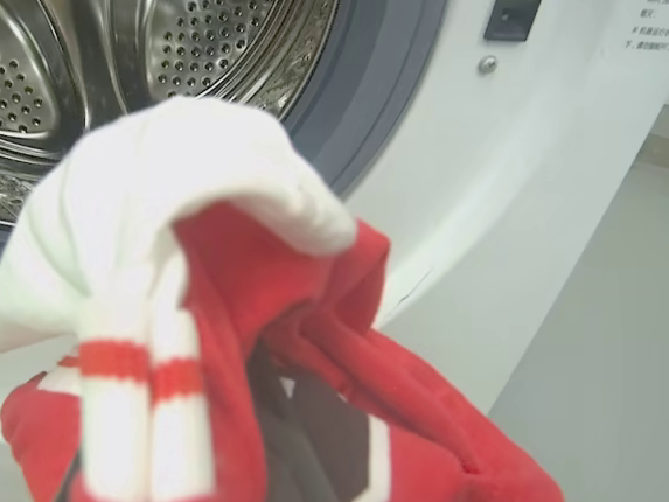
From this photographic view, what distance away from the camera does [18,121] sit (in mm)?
596

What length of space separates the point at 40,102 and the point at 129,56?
0.111m

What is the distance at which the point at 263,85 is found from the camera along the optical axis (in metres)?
0.632

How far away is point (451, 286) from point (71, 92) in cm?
47.0

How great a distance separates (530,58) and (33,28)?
1.576 feet

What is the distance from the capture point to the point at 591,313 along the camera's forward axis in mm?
971

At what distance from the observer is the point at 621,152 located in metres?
0.349

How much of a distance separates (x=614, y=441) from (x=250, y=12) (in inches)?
25.87

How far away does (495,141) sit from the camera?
0.335 m

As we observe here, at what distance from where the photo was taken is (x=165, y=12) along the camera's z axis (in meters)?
0.597

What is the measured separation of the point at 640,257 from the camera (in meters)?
1.138

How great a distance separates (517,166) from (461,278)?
70 mm

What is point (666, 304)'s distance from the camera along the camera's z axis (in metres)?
1.030

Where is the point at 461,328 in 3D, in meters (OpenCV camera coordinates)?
(0.079, 0.051, 0.392)

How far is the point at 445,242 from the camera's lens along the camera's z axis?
35.5 centimetres

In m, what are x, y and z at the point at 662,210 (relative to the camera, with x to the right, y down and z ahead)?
(0.645, -0.076, 1.315)

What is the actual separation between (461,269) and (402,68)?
126 millimetres

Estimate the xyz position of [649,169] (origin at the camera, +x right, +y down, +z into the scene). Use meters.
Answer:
(0.693, -0.177, 1.473)
